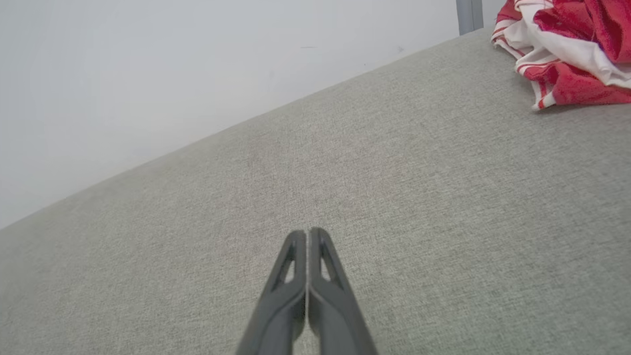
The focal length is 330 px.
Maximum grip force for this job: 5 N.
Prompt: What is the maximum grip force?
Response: 5 N

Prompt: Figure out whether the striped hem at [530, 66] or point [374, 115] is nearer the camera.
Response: the striped hem at [530, 66]

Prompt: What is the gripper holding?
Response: The gripper isn't holding anything.

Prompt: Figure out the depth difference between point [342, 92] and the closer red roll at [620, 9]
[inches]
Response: 6.6 inches

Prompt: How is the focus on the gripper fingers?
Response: Somewhat blurry

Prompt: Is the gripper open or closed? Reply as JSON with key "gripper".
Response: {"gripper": "closed"}

